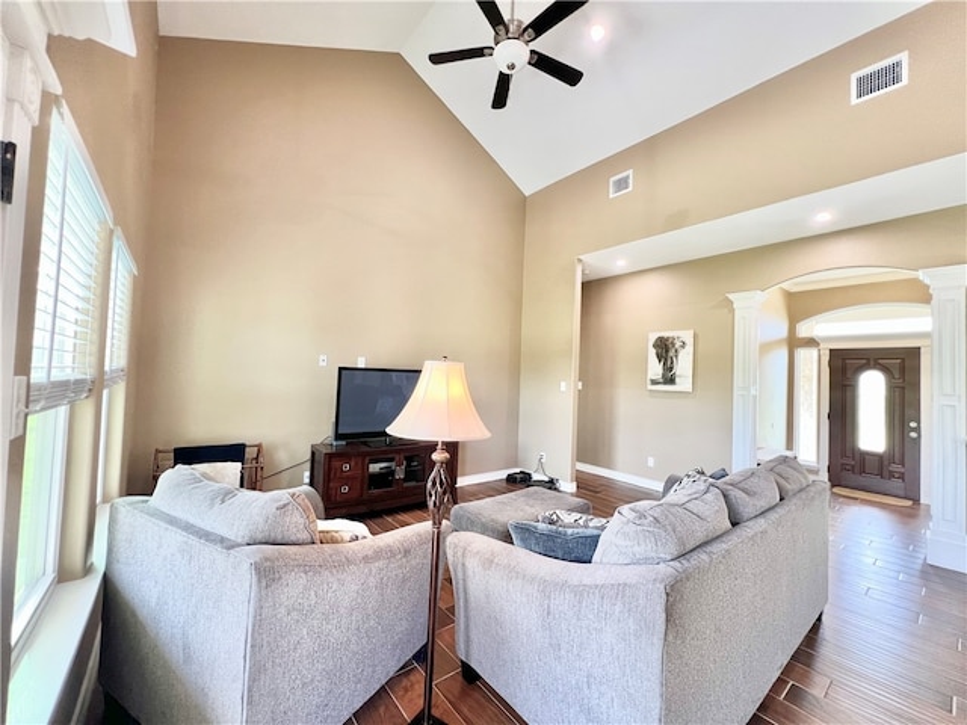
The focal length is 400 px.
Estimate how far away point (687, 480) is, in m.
2.15
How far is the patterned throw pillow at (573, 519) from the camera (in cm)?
176.8
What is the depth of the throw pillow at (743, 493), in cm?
172.7
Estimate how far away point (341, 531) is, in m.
1.53
